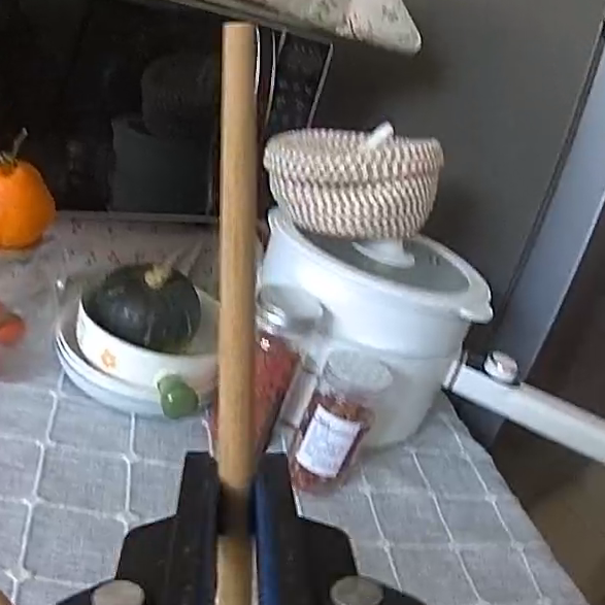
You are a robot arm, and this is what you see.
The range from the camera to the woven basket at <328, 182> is 21.9 in.
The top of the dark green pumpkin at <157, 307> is 4.4 in above the table.
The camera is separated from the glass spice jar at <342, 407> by 20.0 in.
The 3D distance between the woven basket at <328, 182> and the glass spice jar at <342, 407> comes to 7.8 in.
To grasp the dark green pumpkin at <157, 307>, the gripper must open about 3.9 in.
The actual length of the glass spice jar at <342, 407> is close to 5.1 in.
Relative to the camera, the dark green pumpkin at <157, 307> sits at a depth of 22.2 in.
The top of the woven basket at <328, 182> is 11.0 in above the table.
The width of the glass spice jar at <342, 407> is 2.1 in.
